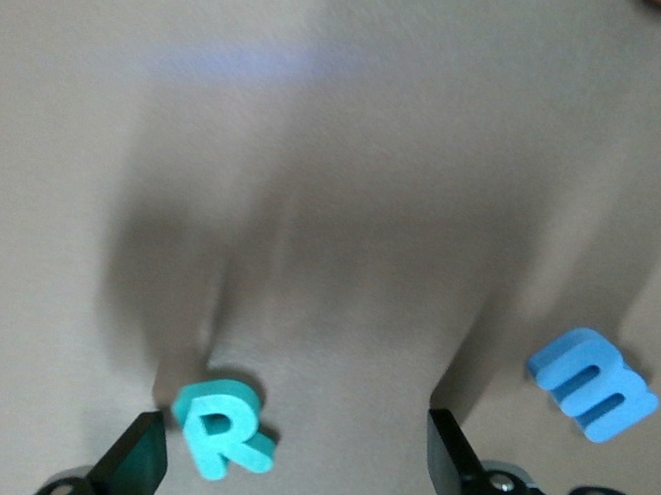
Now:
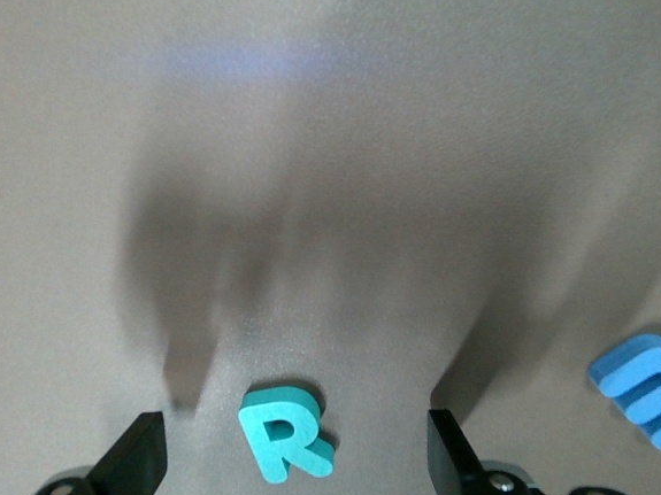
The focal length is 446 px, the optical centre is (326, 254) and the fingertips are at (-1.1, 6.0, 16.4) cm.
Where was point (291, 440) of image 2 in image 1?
[229, 434]
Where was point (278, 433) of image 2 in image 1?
[216, 427]
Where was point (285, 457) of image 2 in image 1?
[223, 452]
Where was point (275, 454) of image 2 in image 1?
[212, 449]
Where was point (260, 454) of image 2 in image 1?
[197, 449]
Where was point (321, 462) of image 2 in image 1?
[260, 457]
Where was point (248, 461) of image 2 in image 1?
[187, 456]
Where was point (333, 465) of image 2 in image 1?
[273, 461]
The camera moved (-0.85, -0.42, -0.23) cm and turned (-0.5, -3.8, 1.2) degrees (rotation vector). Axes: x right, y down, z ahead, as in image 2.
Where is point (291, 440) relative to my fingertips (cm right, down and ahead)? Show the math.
In image 1: (229, 434)
Lens distortion: small
Without the rotation = (229, 434) rotated by (0.5, 3.8, -1.2) degrees = (264, 429)
Shift in x = 264 − 291 = -27 px
Pixels from centre = 264 − 326 = -62 px
Depth = (focal length × move right − pixels from centre × move ahead) / shift = (446 × (-0.85) − (-62) × (-0.23)) / (-27) = (-379.1 − 14.26) / (-27) = -393.36 / (-27) = 14.6 cm
Right of the camera = (x − centre x) × depth / focal length = (291 − 326) × 14.6 / 446 = -1.1 cm
Down from the camera = (y − centre y) × depth / focal length = (440 − 254) × 14.6 / 446 = 6.1 cm
Offset = (right, down, depth) − fingertips = (-1.1, 6.1, 14.6) − (-1.1, 6.0, 16.4) = (0.0, 0.1, -1.8) cm
If I closed now, would that point be between the fingertips? yes
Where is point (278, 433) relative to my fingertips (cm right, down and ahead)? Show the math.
In image 1: (216, 427)
Lens distortion: small
Without the rotation = (216, 427) rotated by (0.5, 3.8, -1.2) degrees = (251, 422)
Shift in x = 251 − 278 = -27 px
Pixels from centre = 251 − 326 = -75 px
Depth = (focal length × move right − pixels from centre × move ahead) / shift = (446 × (-0.85) − (-75) × (-0.23)) / (-27) = (-379.1 − 17.25) / (-27) = -396.35 / (-27) = 14.7 cm
Right of the camera = (x − centre x) × depth / focal length = (278 − 326) × 14.7 / 446 = -1.6 cm
Down from the camera = (y − centre y) × depth / focal length = (433 − 254) × 14.7 / 446 = 5.9 cm
Offset = (right, down, depth) − fingertips = (-1.6, 5.9, 14.7) − (-1.1, 6.0, 16.4) = (-0.5, -0.1, -1.7) cm
If I closed now, would that point be between the fingertips? yes
